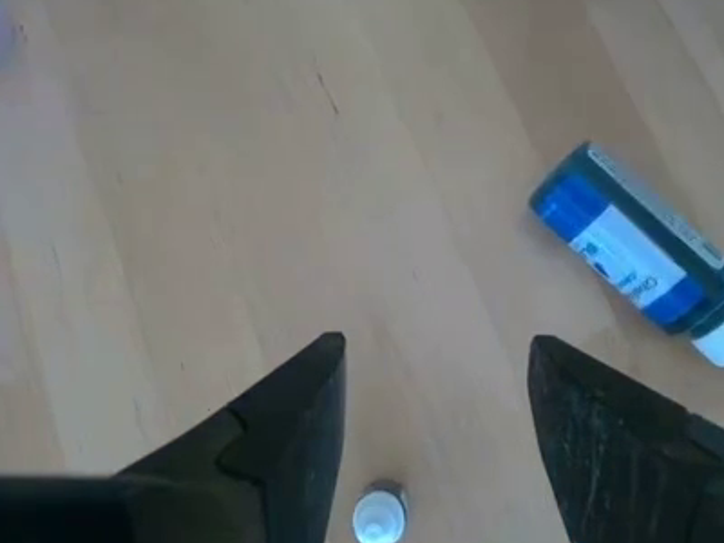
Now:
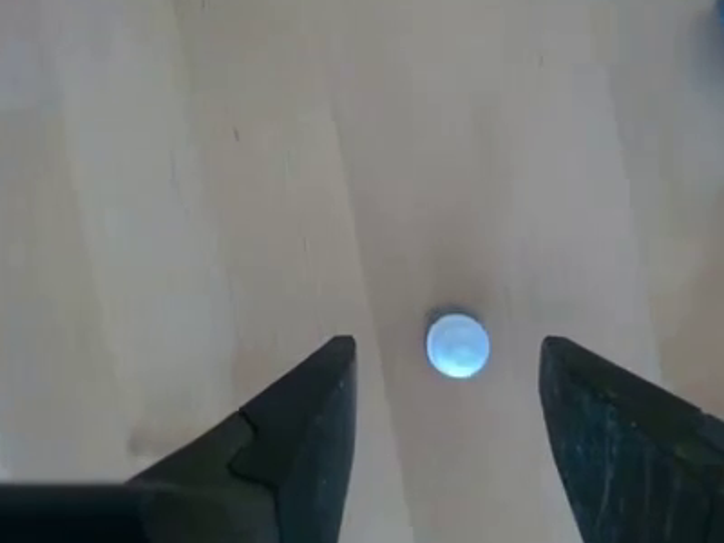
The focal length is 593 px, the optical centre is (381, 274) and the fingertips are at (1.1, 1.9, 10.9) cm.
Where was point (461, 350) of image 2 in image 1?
[378, 526]
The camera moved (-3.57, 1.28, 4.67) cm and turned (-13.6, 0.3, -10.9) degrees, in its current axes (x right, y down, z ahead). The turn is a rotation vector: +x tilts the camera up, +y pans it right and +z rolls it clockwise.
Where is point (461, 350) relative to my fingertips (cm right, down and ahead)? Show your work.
In image 1: (378, 526)
Lens distortion: small
Corrected for the turn = (378, 526) rotated by (13.6, -0.3, 10.9) degrees = (344, 368)
Shift in x = 344 - 461 = -117 px
Pixels from centre = 344 - 381 = -37 px
Depth = (focal length * move right - pixels from centre * move ahead) / shift = (593 * (-3.57) - (-37) * 4.67) / (-117) = (-2117.01 - (-172.79)) / (-117) = -1944.22 / (-117) = 16.6 cm
Right of the camera = (x - centre x) * depth / focal length = (461 - 381) * 16.6 / 593 = 2.2 cm
Down from the camera = (y - centre y) * depth / focal length = (350 - 274) * 16.6 / 593 = 2.1 cm
Offset = (right, down, depth) - fingertips = (2.2, 2.1, 16.6) - (1.1, 1.9, 10.9) = (1.1, 0.2, 5.7) cm
If I closed now, would that point be between the fingertips? no
